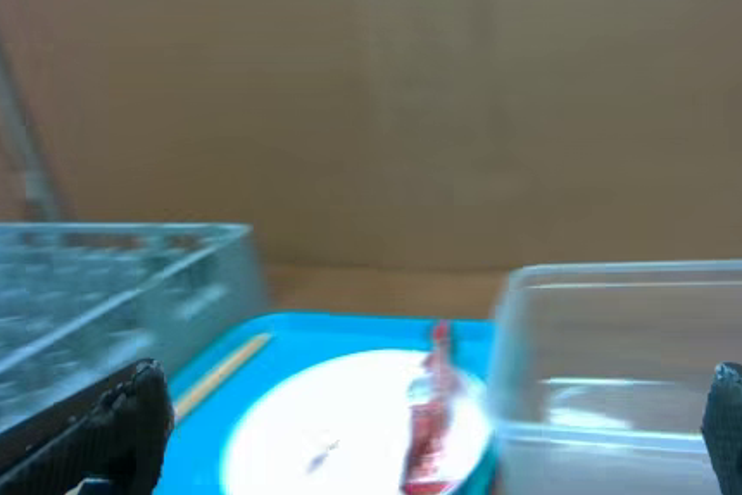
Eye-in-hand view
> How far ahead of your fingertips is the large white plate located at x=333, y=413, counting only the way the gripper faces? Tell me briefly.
25.7 cm from the fingertips.
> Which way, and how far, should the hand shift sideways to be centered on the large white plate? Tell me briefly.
8.2 cm to the left, more or less.
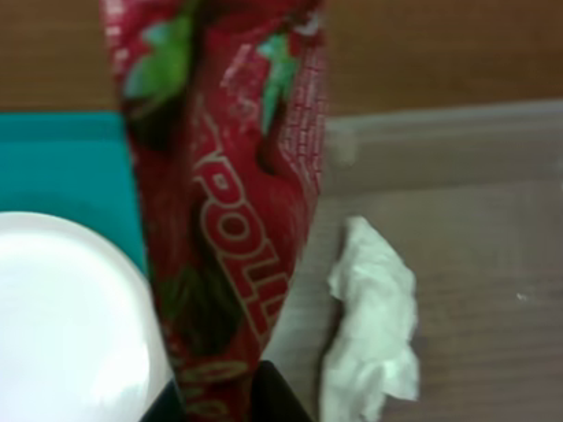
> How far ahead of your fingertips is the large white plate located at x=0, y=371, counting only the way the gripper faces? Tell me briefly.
13.1 cm from the fingertips.
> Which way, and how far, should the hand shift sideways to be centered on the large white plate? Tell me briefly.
13.6 cm to the left, more or less.
